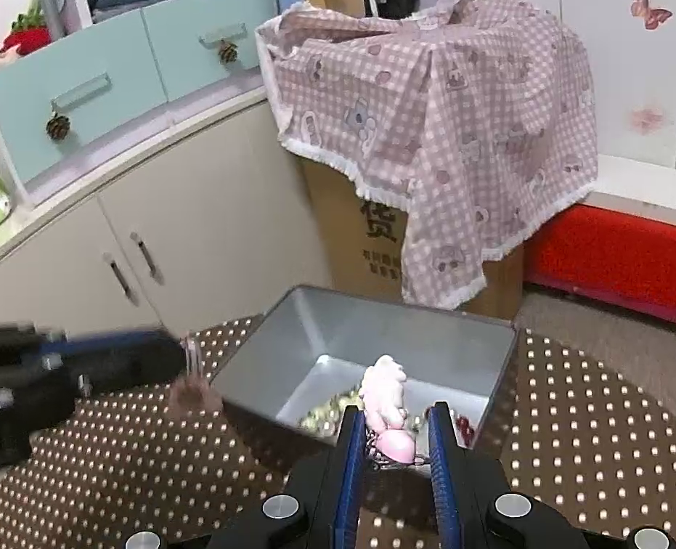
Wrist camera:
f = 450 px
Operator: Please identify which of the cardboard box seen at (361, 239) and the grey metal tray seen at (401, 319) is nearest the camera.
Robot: the grey metal tray
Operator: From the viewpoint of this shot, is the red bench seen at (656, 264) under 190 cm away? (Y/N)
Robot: Y
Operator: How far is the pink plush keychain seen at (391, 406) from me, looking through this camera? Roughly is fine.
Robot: approx. 12 cm
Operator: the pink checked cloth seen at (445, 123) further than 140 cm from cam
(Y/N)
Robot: N
